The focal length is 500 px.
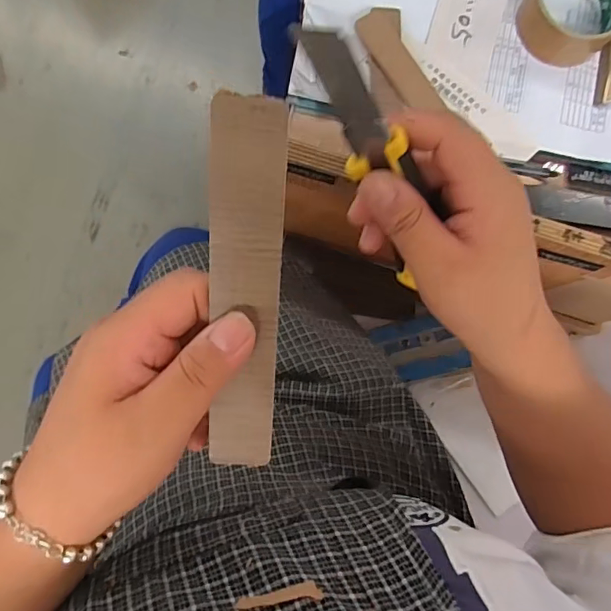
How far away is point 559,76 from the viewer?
0.47 metres

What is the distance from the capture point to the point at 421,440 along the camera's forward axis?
0.48 meters

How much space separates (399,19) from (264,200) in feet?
1.18

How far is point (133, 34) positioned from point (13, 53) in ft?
1.18

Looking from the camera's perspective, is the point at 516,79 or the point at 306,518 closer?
the point at 306,518

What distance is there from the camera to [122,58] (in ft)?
4.99

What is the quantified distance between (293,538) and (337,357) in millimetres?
253

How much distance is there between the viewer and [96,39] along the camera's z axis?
1.51 m

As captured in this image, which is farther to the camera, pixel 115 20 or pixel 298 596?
pixel 115 20

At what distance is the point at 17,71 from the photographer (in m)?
1.47

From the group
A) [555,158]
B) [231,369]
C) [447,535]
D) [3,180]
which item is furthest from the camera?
[3,180]

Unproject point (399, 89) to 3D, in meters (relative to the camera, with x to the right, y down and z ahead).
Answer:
(0.083, -0.190, 0.447)

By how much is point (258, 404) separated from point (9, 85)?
1656 millimetres

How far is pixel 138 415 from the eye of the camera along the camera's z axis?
0.18 m

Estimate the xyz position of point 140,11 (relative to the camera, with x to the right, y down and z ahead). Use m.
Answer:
(-0.510, -0.900, 1.538)

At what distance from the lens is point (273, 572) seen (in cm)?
23.3

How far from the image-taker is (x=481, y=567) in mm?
240

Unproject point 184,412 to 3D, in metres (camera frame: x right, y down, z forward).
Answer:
(-0.047, 0.042, 0.189)

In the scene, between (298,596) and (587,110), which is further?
(587,110)

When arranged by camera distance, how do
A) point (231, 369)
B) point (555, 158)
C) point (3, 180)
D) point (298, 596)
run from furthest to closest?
point (3, 180), point (555, 158), point (298, 596), point (231, 369)

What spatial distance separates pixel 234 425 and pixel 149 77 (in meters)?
1.51

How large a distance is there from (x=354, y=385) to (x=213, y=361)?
0.983 feet

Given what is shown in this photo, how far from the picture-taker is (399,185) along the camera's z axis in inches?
9.24
